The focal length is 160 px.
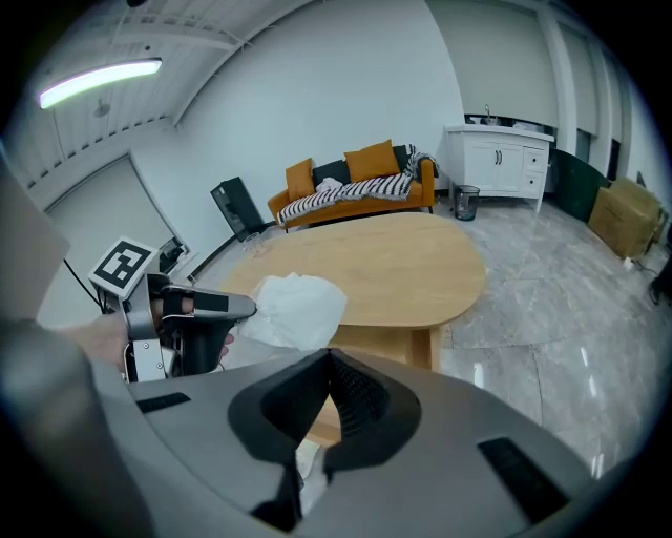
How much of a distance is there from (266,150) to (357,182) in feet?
4.667

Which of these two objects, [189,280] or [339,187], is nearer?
[339,187]

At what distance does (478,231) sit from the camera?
1005 mm

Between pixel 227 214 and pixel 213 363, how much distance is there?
9.521ft

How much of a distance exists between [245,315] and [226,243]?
3.533m

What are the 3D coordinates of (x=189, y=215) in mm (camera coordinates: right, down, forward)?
(-2599, -1044, 2232)

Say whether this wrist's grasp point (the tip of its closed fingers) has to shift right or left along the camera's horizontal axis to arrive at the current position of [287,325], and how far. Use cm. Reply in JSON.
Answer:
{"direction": "left", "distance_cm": 4.4}

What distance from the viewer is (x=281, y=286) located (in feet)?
0.638

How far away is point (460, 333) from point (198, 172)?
412.7 cm

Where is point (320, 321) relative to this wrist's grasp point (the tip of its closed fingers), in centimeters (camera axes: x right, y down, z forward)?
(-0.6, 0.2, 7.1)

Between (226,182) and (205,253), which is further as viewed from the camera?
(205,253)

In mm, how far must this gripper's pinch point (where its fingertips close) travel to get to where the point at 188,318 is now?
140

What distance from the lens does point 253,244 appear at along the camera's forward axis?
0.699 m

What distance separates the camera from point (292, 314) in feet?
0.575

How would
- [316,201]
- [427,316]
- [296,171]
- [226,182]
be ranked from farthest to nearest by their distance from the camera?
[226,182], [296,171], [316,201], [427,316]

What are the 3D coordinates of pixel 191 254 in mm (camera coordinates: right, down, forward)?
(-2563, -334, 2341)

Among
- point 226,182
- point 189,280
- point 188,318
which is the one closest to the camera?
point 188,318

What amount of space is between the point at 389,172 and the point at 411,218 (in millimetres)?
1238

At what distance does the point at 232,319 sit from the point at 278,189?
2.507 metres

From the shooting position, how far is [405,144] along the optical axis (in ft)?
4.468

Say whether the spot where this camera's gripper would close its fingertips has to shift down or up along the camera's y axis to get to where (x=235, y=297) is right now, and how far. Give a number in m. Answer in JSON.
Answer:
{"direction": "up", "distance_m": 0.024}

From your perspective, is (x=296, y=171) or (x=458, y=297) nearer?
(x=458, y=297)

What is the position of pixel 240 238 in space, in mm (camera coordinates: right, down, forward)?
(-1621, -625, 2576)

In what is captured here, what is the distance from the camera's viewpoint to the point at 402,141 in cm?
135.2

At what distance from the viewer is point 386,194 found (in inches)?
48.34

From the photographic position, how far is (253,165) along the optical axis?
1.989 m

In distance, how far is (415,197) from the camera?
1.166m
